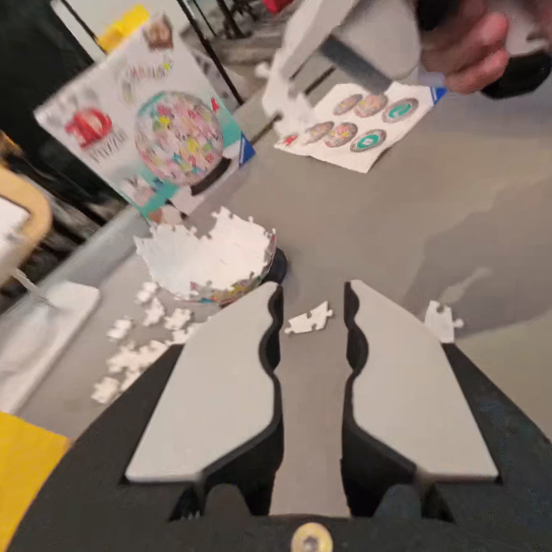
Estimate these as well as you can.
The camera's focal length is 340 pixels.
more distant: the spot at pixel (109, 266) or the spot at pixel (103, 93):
the spot at pixel (109, 266)
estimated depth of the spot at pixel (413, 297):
258 mm
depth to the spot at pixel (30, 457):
329 mm
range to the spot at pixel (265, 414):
71 mm
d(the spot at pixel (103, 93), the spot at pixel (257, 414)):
487 mm
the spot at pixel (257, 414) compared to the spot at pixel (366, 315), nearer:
the spot at pixel (257, 414)
